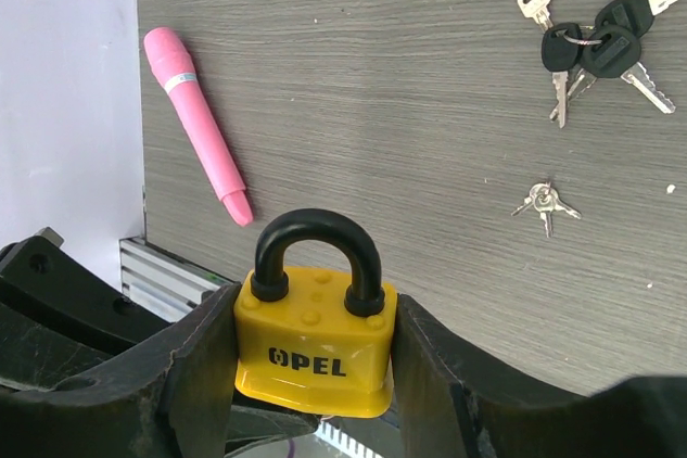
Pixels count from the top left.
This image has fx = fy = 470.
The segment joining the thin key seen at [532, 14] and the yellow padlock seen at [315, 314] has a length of 28.7 cm.
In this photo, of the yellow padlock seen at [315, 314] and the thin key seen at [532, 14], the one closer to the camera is the yellow padlock.
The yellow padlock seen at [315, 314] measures 4.3 cm across.
